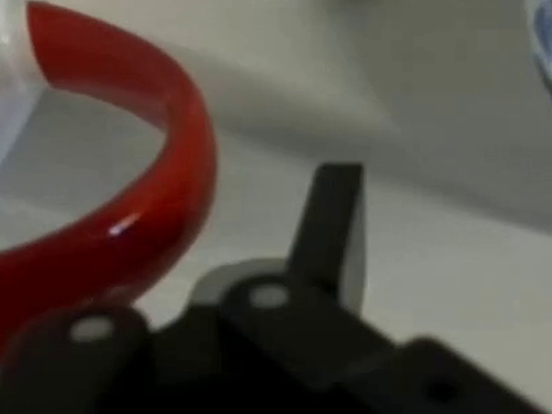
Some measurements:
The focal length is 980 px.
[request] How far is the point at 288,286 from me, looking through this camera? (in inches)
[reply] 4.8 in.
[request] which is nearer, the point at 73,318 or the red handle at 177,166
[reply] The point at 73,318.
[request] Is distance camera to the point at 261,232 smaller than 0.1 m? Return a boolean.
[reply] False
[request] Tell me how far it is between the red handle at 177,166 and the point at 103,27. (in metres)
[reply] 0.045 m.
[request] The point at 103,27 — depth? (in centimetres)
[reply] 18.0 cm.
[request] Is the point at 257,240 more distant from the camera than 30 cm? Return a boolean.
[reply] False
